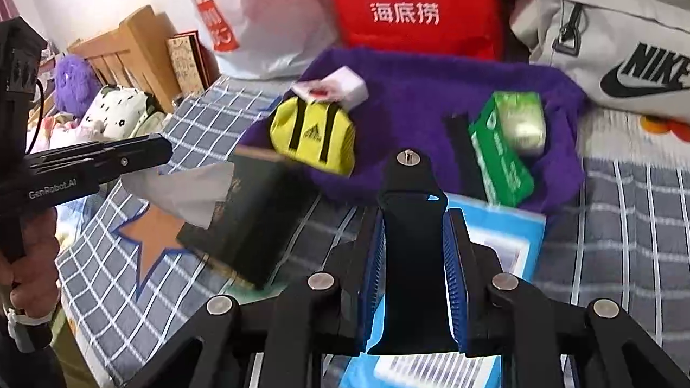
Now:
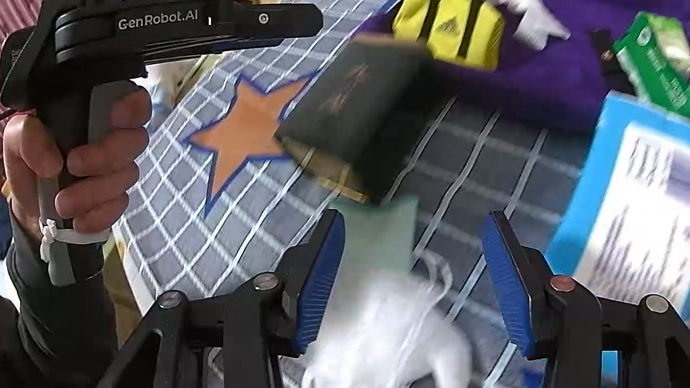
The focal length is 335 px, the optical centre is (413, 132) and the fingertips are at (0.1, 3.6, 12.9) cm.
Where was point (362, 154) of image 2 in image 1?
[238, 255]
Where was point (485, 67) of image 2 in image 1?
[341, 170]
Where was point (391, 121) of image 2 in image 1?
[266, 222]
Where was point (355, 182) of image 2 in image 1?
[240, 274]
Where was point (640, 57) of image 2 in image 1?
[487, 142]
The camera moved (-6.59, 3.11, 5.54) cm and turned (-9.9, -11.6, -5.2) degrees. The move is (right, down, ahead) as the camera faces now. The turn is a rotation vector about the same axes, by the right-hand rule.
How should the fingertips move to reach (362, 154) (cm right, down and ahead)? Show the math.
Match in image 1: (238, 255)
Lens distortion: too large to triangulate
Depth by eye ≈ 21.0 cm
Right of the camera = (x - centre x) × depth / focal length = (362 - 413) × 21.0 / 335 = -3.2 cm
Down from the camera = (y - centre y) × depth / focal length = (154 - 132) × 21.0 / 335 = 1.4 cm
Offset = (right, down, depth) - fingertips = (-3.2, 1.4, 21.0) - (0.1, 3.6, 12.9) = (-3.3, -2.2, 8.1) cm
Between the fingers? no
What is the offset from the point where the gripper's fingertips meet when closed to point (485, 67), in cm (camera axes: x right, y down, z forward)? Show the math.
Match in image 1: (341, 170)
Lens distortion: small
Corrected for the turn = (341, 170) rotated by (9.9, 11.6, 5.2) degrees = (410, 108)
Disparity in x = 410 - 485 = -75 px
Pixels from centre = 410 - 413 = -3 px
Depth = (focal length × move right - pixels from centre × move ahead) / disparity = (335 × (-6.59) - (-3) × 5.54) / (-75) = (-2207.65 - (-16.62)) / (-75) = -2191.03 / (-75) = 29.2 cm
Right of the camera ≈ 6.5 cm
Down from the camera ≈ -5.9 cm
Offset = (right, down, depth) - fingertips = (6.5, -5.9, 29.2) - (0.1, 3.6, 12.9) = (6.4, -9.5, 16.3) cm
Between the fingers? no
